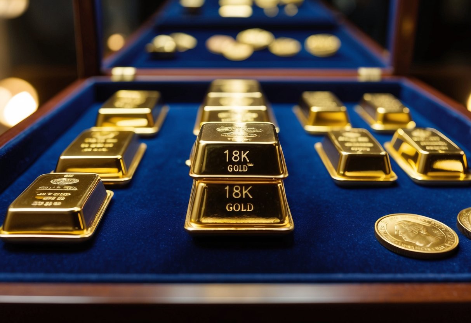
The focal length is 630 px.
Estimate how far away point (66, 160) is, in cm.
29.3
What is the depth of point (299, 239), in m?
0.253
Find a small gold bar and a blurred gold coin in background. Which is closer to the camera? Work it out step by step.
Small gold bar: pixel (238, 208), depth ≈ 25.5 cm
Blurred gold coin in background: pixel (322, 44), depth ≈ 54.8 cm
Depths: 25.5 < 54.8
Closer to the camera: small gold bar
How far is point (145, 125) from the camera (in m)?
0.362
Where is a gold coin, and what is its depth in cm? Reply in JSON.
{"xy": [416, 236], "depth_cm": 24.9}
